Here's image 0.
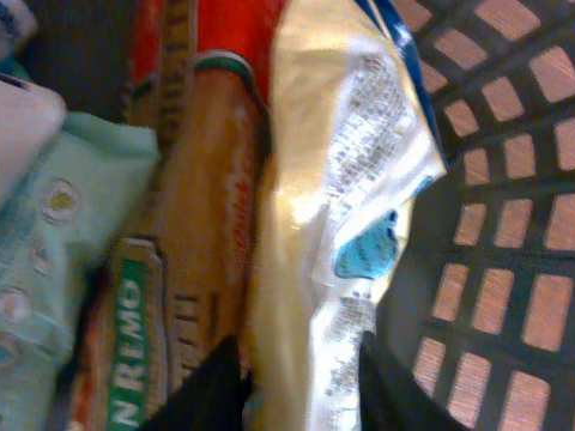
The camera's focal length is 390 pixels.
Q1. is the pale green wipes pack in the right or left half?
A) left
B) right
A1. A

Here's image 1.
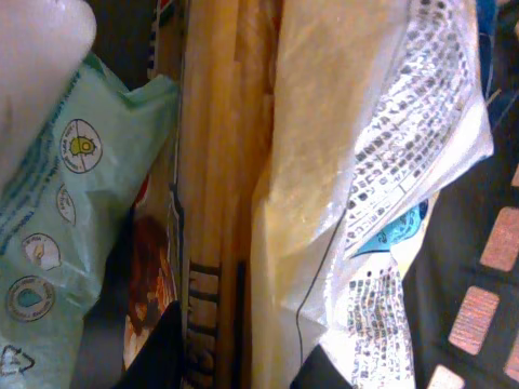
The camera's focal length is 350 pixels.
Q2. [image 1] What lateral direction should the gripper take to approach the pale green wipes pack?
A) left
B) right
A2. A

